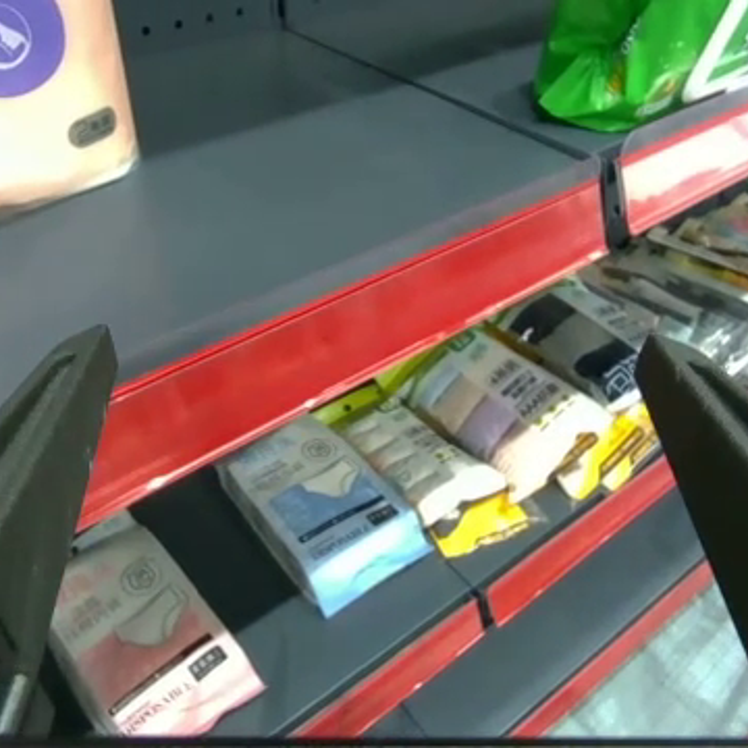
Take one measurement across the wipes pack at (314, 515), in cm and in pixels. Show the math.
Physical span: about 12.6 cm
Edges: (271, 547), (373, 472)
Span in the image = sqrt((373 - 271)^2 + (547 - 472)^2) = 127 px
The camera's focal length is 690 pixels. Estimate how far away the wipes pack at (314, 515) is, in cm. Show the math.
Distance = focal length * physical span / span in the image = 690 * 12.6 / 127 = 68.5 cm
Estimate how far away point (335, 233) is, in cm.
29.8
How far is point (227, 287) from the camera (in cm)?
27.2
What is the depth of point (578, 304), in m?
0.780
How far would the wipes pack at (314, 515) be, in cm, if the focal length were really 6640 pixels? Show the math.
Distance = focal length * physical span / span in the image = 6640 * 12.6 / 127 = 658.8 cm
